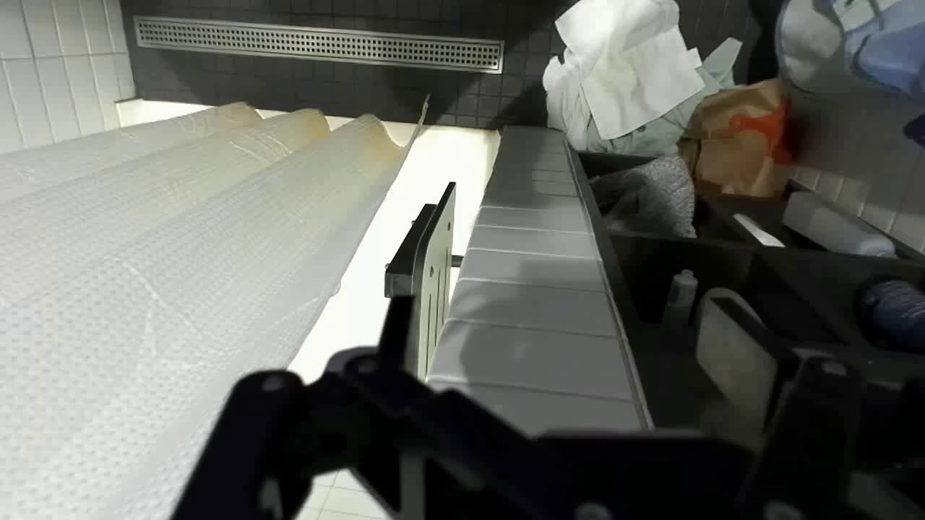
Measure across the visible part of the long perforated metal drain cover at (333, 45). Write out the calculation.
Real size ~ 95.0 cm
Opposite edges: (135, 30), (504, 58)
Size in pixels = sqrt((504 - 135)**2 + (58 - 30)**2) = 370 px
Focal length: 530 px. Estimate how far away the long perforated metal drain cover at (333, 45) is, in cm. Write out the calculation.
Depth = focal length * real size / size in pixels = 530 * 95.0 / 370 = 136.1 cm
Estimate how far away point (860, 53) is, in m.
0.615
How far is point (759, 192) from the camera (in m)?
0.980
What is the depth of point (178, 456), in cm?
33.7
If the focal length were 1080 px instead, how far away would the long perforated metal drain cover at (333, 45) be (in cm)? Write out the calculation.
Depth = focal length * real size / size in pixels = 1080 * 95.0 / 370 = 277.3 cm
